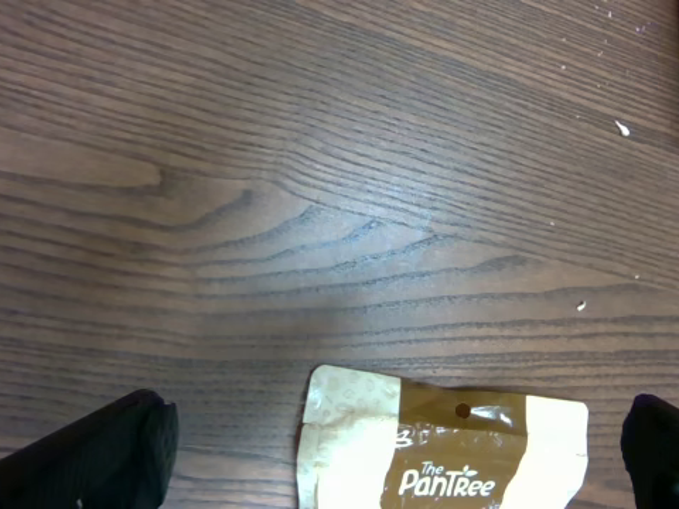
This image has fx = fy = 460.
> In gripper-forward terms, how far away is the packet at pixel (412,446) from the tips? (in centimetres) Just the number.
8.4
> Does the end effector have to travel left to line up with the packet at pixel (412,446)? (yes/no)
no
